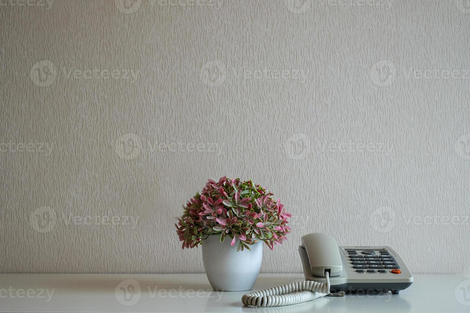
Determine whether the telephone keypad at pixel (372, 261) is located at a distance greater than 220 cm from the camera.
No.

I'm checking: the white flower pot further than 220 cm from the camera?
No.

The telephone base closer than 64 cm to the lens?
No.

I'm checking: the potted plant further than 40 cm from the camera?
Yes.

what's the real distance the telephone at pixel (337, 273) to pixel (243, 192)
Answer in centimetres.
21.6

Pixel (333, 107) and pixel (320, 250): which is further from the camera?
pixel (333, 107)

